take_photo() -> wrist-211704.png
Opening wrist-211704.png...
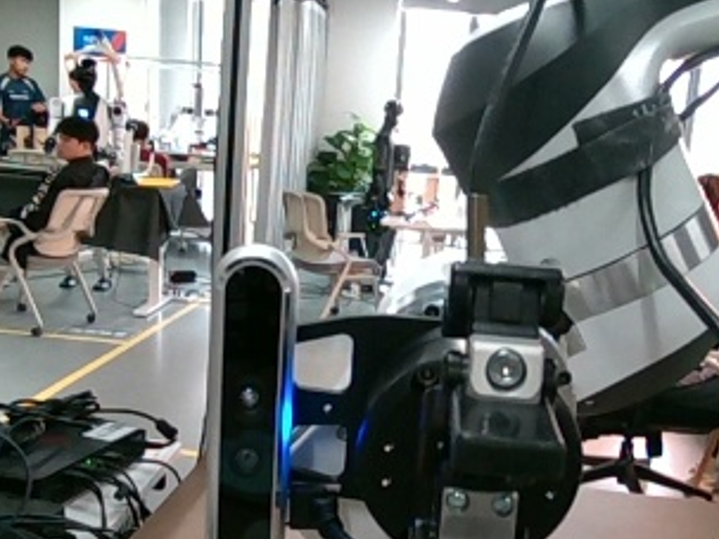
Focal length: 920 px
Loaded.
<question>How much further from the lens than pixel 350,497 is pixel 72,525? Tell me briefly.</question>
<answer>Just about 80.0cm.</answer>
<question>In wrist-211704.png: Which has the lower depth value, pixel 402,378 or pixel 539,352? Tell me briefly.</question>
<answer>Pixel 539,352.</answer>
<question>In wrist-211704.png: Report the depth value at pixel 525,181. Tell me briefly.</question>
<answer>Close to 41.2cm.</answer>
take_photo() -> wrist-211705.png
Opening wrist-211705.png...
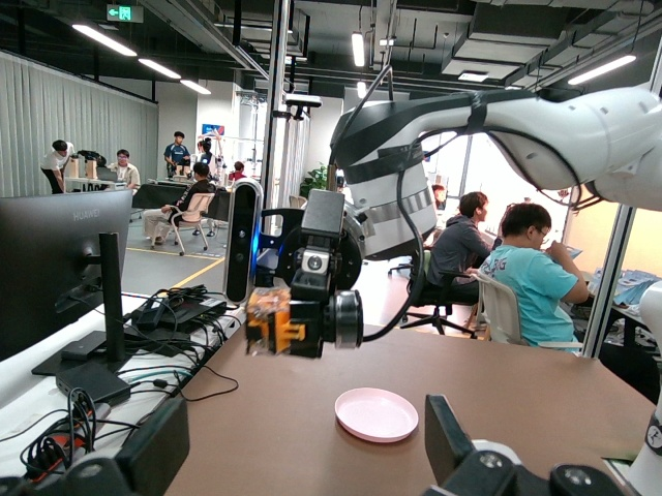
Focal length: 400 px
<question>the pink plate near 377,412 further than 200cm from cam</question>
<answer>no</answer>
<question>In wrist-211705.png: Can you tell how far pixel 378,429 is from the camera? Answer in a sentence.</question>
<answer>That's 84.3cm.</answer>
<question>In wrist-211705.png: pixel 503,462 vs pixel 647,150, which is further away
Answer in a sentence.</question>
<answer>I think pixel 647,150.</answer>
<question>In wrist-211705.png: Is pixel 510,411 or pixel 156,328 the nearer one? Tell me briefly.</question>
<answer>Going with pixel 510,411.</answer>
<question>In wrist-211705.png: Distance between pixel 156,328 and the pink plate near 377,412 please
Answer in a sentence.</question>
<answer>That's roughly 71.9cm.</answer>
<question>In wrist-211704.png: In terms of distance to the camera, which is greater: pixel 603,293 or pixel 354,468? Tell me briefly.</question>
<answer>Probably pixel 603,293.</answer>
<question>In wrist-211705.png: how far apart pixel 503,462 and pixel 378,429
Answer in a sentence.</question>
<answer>I'd say 80.8cm.</answer>
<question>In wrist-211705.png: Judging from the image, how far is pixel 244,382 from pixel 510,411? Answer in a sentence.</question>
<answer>It comes to 67.0cm.</answer>
